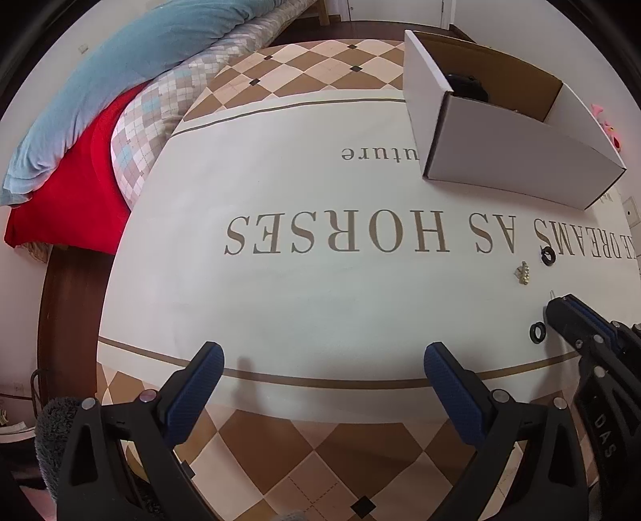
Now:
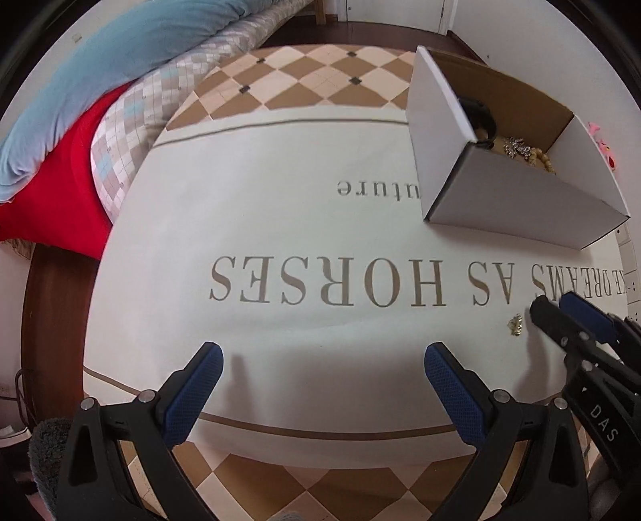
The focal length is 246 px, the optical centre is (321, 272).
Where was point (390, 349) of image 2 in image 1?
[397, 291]
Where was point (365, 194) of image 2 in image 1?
[367, 158]
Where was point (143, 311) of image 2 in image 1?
[161, 273]
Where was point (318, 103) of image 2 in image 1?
[322, 89]
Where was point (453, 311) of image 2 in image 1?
[457, 257]
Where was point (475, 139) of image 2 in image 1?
[452, 89]
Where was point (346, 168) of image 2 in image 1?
[349, 139]
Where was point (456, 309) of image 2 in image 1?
[460, 255]
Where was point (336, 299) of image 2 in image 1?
[343, 246]
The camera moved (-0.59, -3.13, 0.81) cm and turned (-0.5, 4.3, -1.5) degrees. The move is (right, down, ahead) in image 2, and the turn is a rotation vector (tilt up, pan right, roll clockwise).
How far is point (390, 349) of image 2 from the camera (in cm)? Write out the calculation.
In image 1: (397, 291)
Lens distortion: small
With the camera's turn undone = (397, 291) rotated by (0.5, -4.3, 1.5) degrees = (377, 290)
Disparity in y = 290 - 349 = -59 px
Pixels from centre = 290 - 272 = 18 px
Depth = (focal length · move down - pixels from centre · move ahead) / disparity = (246 · (-3.13) - 18 · 0.81) / (-59) = (-769.98 - 14.58) / (-59) = -784.56 / (-59) = 13.3 cm
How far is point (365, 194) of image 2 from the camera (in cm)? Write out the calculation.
In image 1: (367, 158)
Lens distortion: too large to triangulate
Depth by eye ≈ 15.4 cm
